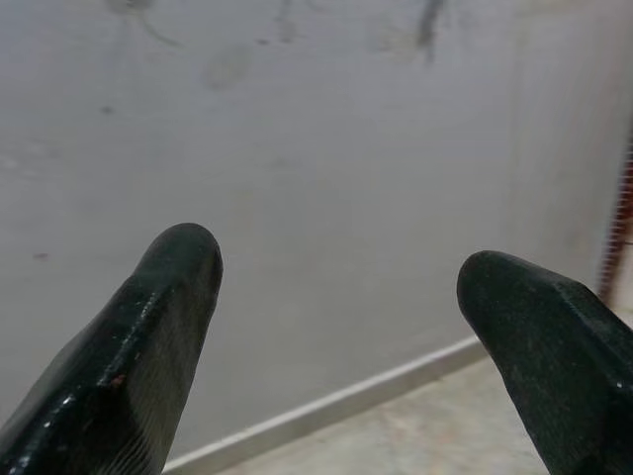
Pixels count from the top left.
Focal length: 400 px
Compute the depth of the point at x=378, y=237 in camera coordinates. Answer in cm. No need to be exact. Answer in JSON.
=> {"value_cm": 82}
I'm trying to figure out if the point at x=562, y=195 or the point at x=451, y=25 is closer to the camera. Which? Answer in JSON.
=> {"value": "point at x=451, y=25"}
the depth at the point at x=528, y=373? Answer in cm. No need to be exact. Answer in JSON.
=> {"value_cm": 8}
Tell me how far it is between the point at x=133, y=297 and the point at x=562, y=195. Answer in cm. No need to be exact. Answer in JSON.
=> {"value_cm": 106}
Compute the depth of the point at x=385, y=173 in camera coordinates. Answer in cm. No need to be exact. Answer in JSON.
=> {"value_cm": 78}
